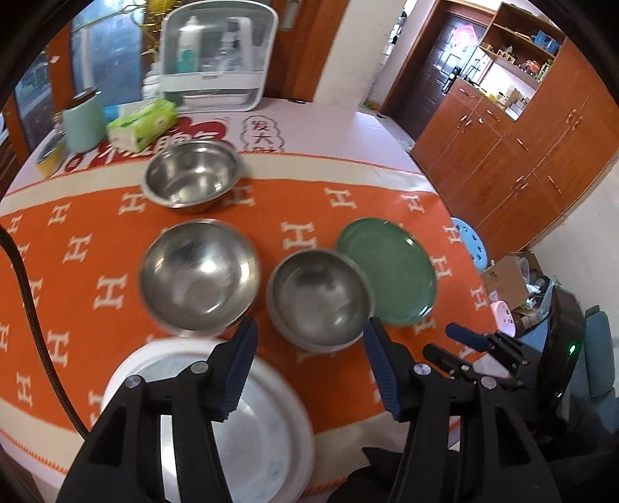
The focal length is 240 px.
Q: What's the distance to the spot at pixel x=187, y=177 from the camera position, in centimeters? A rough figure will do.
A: approximately 33 centimeters
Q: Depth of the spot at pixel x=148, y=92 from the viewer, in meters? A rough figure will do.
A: approximately 0.36 meters
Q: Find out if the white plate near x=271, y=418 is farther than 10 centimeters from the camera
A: yes
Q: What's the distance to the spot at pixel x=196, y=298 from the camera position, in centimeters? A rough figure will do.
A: approximately 23 centimeters
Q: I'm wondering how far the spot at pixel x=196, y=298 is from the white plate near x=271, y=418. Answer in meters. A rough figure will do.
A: approximately 0.15 meters
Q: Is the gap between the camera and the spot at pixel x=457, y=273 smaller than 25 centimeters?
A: no
